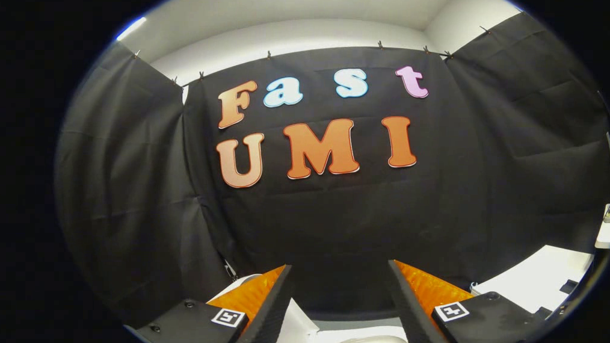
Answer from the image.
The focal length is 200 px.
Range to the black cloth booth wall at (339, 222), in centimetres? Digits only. 101.4
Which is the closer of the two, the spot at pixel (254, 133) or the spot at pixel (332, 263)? spot at pixel (332, 263)
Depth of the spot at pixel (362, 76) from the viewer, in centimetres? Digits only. 116.3
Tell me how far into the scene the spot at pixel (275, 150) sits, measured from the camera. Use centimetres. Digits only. 112.4
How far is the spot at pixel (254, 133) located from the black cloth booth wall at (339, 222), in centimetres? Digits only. 78.4
